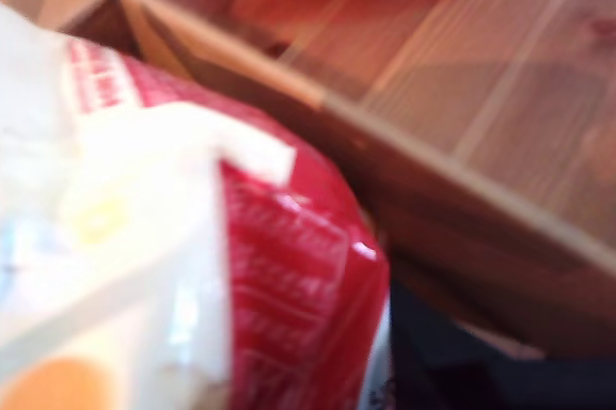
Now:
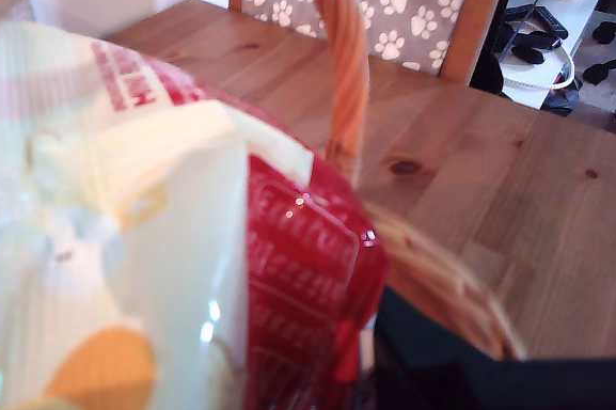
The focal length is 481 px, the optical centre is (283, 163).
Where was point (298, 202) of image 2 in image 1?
moved
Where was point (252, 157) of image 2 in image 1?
moved
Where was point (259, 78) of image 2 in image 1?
out of view
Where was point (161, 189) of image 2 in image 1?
moved
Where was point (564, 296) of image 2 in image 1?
out of view
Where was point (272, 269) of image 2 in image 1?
moved
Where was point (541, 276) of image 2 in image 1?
out of view
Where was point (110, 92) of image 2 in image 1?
moved
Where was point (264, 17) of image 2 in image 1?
out of view
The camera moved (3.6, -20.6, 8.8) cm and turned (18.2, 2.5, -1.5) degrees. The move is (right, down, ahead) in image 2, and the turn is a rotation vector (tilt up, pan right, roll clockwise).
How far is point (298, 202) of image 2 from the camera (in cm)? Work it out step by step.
Match in image 1: it moved, so can't triangulate
Depth ≈ 8.9 cm
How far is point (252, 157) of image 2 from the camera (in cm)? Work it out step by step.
Match in image 1: it moved, so can't triangulate
Depth ≈ 9.1 cm
